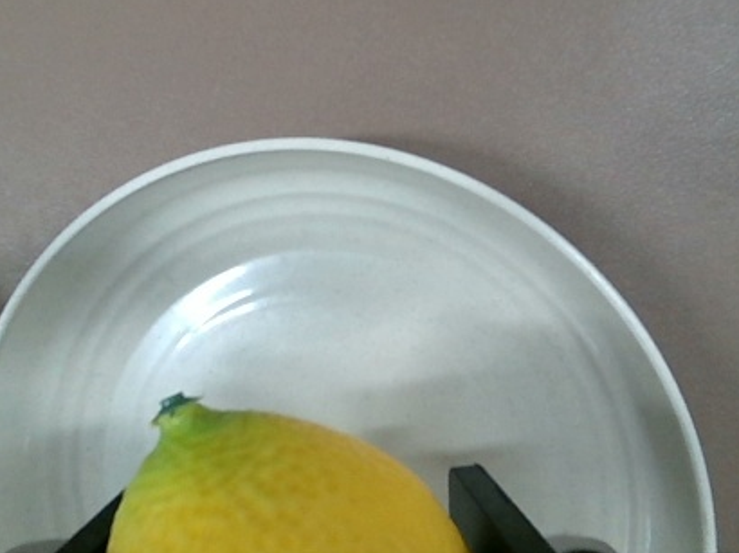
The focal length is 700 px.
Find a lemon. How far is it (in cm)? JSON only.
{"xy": [271, 537], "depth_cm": 11.2}
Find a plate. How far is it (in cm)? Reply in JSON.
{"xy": [354, 287], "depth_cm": 20.3}
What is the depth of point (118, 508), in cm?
13.0
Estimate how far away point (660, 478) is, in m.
0.174
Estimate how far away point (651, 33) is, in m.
0.188
